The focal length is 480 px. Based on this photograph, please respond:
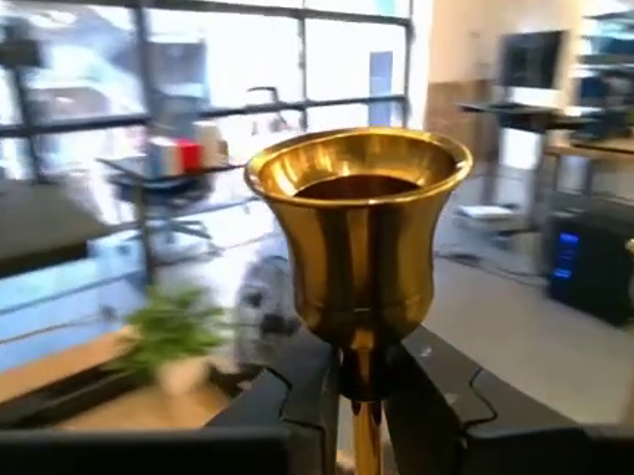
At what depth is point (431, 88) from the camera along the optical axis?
17.965 feet

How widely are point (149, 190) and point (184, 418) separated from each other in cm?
262.9

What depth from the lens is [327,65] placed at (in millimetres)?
4739

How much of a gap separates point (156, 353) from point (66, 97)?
329.3cm

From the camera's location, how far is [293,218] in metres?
0.073

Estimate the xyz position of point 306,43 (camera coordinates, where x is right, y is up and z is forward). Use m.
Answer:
(-0.096, 1.824, 4.498)

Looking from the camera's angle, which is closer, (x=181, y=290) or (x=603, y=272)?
(x=181, y=290)

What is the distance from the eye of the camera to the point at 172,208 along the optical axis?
332.3 centimetres

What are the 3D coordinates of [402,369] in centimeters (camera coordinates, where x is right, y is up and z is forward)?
(1.4, -2.2, 7.9)

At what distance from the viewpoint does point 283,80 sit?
14.529 feet

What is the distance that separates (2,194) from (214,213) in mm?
2874

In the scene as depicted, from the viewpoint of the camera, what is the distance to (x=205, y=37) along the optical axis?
3.810 m

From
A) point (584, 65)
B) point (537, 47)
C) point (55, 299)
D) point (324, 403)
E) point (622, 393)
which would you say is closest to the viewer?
point (324, 403)

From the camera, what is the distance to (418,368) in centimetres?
7.4

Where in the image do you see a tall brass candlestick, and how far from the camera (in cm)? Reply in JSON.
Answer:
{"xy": [358, 230], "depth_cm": 7.0}

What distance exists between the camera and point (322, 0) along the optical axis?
14.643 feet

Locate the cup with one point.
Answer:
[358, 200]

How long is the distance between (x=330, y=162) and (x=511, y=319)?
275.2 centimetres

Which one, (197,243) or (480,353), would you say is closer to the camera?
(480,353)
